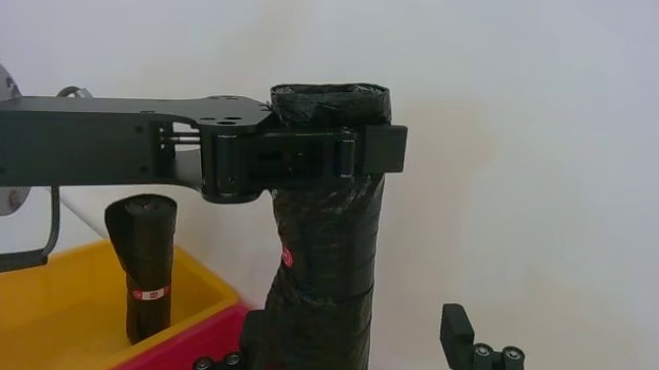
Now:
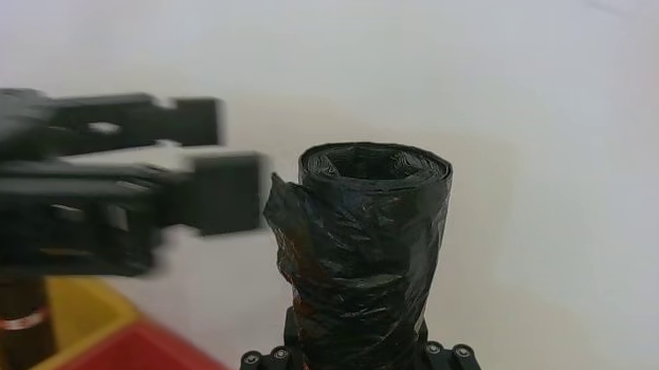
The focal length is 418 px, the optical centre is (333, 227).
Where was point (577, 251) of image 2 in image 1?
[647, 247]
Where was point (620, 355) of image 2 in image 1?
out of view
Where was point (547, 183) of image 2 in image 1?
[621, 188]
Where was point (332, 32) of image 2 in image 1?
[438, 63]
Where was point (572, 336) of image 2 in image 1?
[643, 326]
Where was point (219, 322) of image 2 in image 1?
hidden
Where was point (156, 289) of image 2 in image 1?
[257, 277]
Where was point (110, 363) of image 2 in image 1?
[216, 337]
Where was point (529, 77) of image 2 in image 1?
[607, 99]
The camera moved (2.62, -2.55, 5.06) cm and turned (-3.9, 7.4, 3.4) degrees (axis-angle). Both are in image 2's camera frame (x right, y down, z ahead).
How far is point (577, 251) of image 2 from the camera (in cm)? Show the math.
Same point in image 1: (647, 247)
Lens distortion: small
With the camera's turn undone = (647, 247) rotated by (3.9, -7.4, -3.4) degrees = (570, 202)
Disparity in y = 202 − 251 = -49 px
Pixels from centre = 202 − 227 = -25 px
Depth = (focal length × move down − pixels from centre × move ahead) / disparity = (418 × (-2.55) − (-25) × 5.06) / (-49) = (-1065.9 − (-126.5)) / (-49) = -939.4 / (-49) = 19.2 cm
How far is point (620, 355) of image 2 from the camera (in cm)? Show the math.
Same point in image 1: out of view, so can't triangulate
Estimated depth ≈ 20.5 cm
